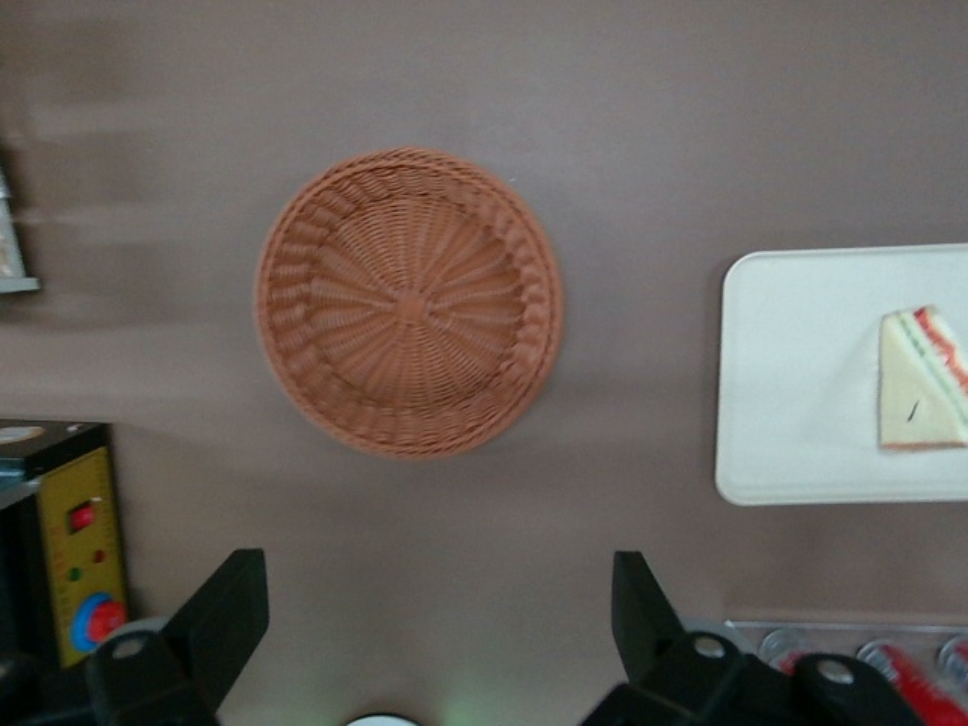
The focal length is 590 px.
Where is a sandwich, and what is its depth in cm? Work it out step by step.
Position in the image: (923, 387)
Edge pixels: (922, 307), (922, 449)
Apparent size = 449 - 307 = 142 px
True size ≈ 15.0 cm
Depth = focal length · true size / apparent size = 590 · 15.0 / 142 = 62.3 cm
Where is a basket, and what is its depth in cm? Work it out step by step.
Position in the image: (409, 301)
Edge pixels: (372, 155), (447, 454)
Apparent size = √((447 - 372)² + (454 - 155)²) = 308 px
True size ≈ 28.9 cm
Depth = focal length · true size / apparent size = 590 · 28.9 / 308 = 55.4 cm
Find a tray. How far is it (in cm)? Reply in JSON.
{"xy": [785, 378], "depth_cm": 60.3}
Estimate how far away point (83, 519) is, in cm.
61.0
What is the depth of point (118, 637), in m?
0.106
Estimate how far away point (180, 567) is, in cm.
68.3
